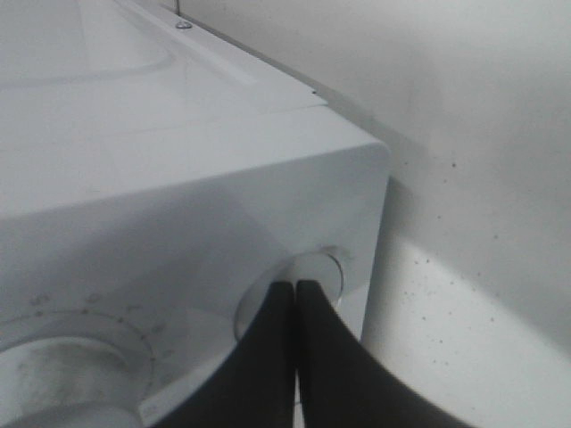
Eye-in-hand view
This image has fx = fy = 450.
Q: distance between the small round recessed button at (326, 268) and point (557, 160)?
Around 0.059 meters
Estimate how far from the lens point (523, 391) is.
Around 0.113 meters
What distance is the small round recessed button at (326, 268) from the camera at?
Around 0.120 meters
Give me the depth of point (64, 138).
Around 0.103 meters
